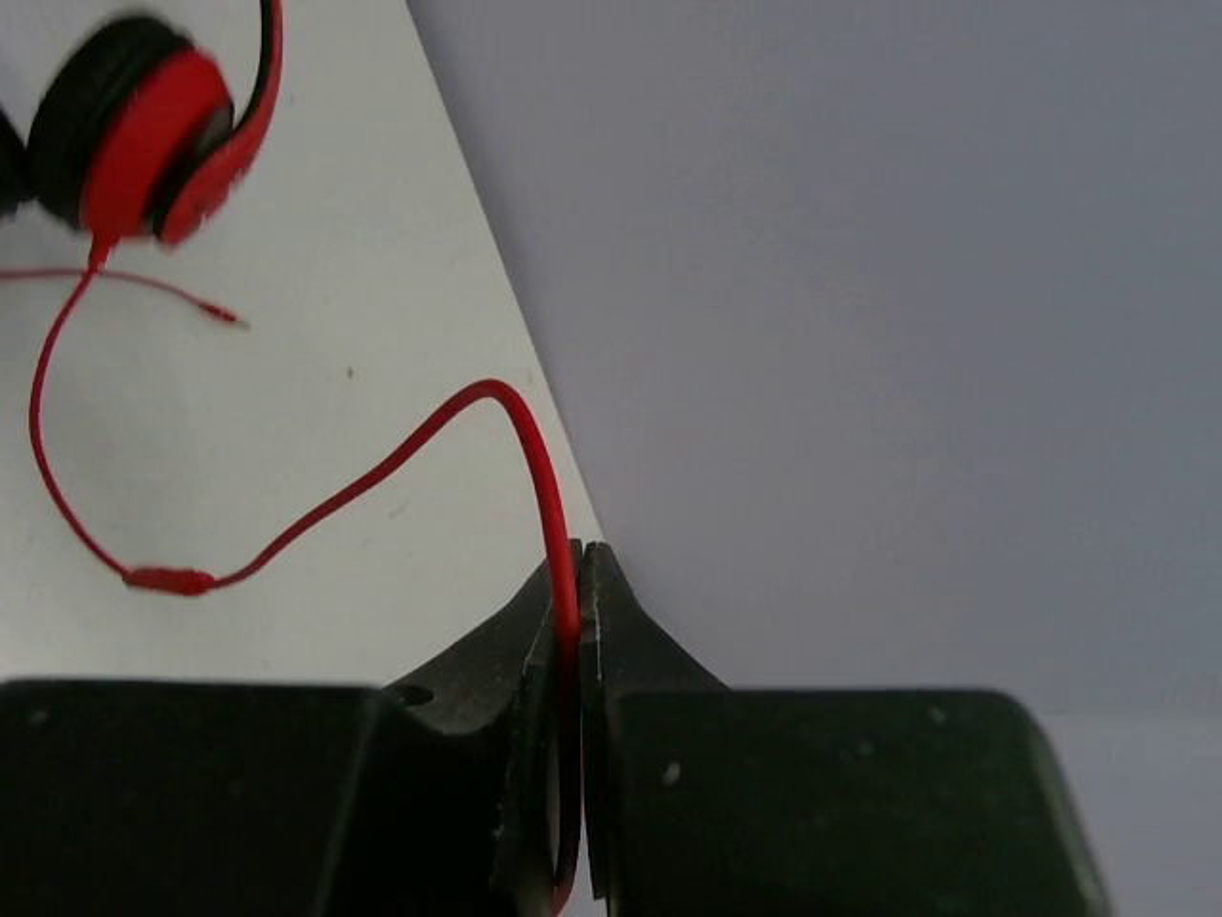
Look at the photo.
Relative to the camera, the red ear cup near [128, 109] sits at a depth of 10.3 inches.
